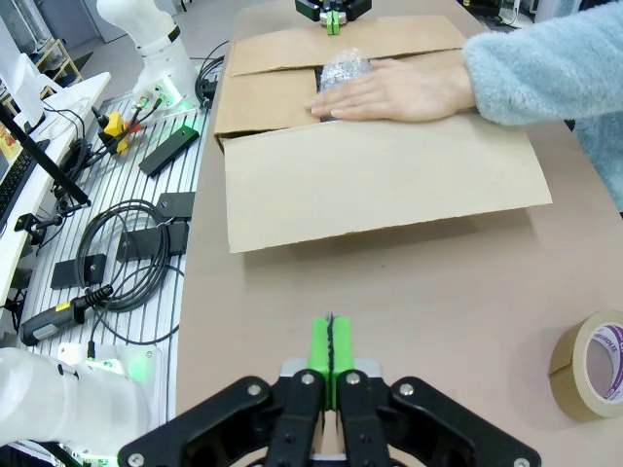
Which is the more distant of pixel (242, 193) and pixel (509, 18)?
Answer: pixel (509, 18)
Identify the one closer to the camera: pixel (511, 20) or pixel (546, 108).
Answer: pixel (546, 108)
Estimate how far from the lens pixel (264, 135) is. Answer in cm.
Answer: 35.4
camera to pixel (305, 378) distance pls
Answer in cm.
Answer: 10.7
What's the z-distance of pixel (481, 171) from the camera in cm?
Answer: 31.5
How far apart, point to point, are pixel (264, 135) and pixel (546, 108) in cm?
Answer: 30.0
